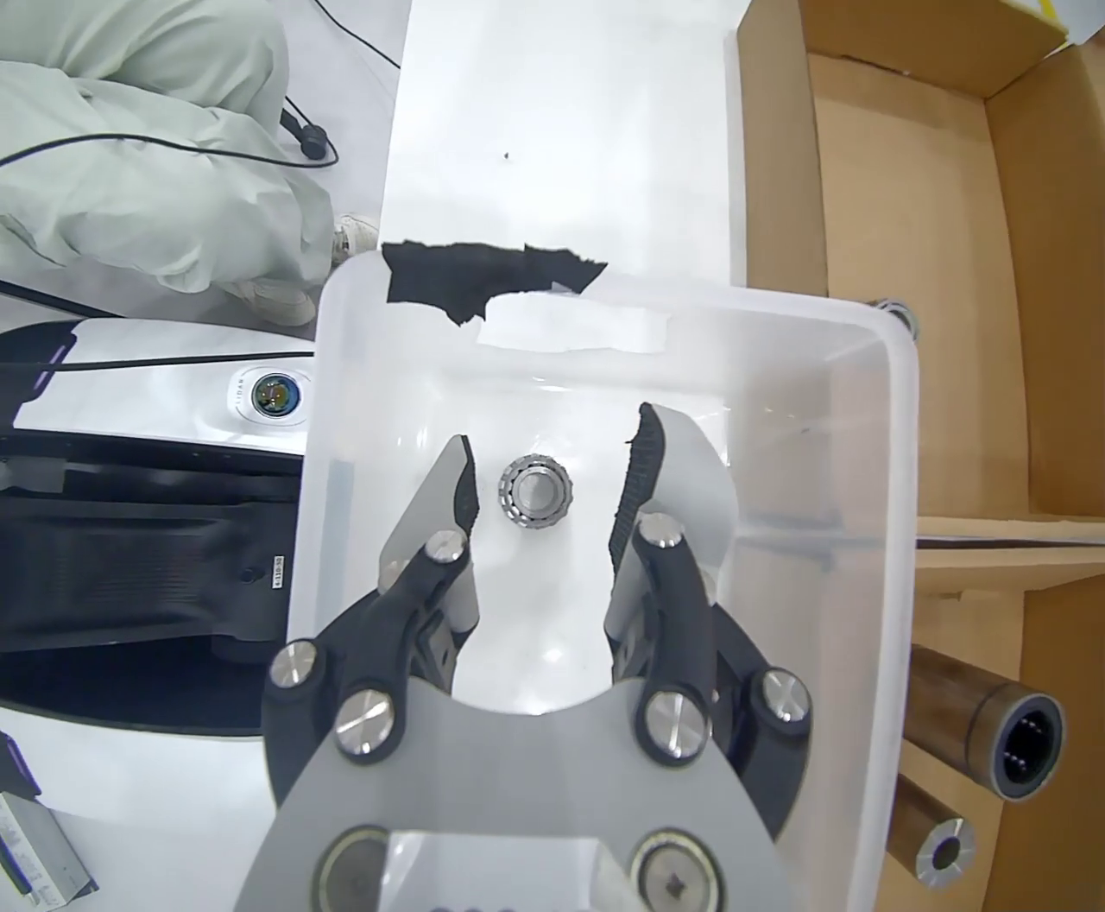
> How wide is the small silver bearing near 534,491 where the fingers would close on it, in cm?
3.6 centimeters.
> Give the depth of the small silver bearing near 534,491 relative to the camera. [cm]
20.8 centimeters.
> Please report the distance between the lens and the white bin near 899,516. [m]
0.130 meters.
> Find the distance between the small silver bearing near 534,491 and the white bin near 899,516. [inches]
5.7 inches.
